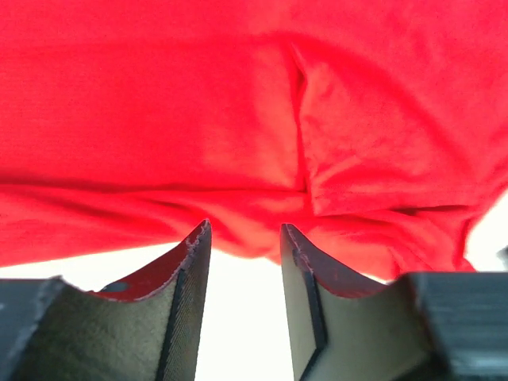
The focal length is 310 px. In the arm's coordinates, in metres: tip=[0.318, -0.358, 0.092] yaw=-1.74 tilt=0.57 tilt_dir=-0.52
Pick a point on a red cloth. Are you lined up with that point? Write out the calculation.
Red cloth: pixel (346, 121)
Going straight down, the gripper lands at: (224, 181)
Offset right in the image ~ 0.087 m
Offset up in the image ~ 0.041 m
Image right, in the arm's axes = (cos(yaw), sin(yaw)) = (cos(-1.74), sin(-1.74)) = (-0.168, -0.986)
Image up, in the arm's axes = (-sin(yaw), cos(yaw)) = (0.986, -0.168)
Move = offset right * image right + offset up * image up = 0.087 * (-0.168, -0.986) + 0.041 * (0.986, -0.168) = (0.026, -0.093) m
Goal = tip + move = (0.318, -0.358) + (0.026, -0.093) = (0.344, -0.451) m
Distance to move = sqrt(0.026**2 + (-0.093)**2) = 0.097 m
Lined up (within 0.02 m)? 0.097 >= 0.02, so no
